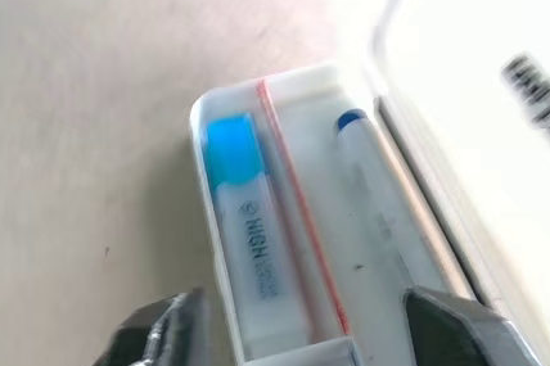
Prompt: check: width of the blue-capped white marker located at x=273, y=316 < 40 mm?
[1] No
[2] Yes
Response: 2

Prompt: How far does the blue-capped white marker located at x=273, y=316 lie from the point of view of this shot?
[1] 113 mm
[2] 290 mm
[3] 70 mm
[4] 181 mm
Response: 4

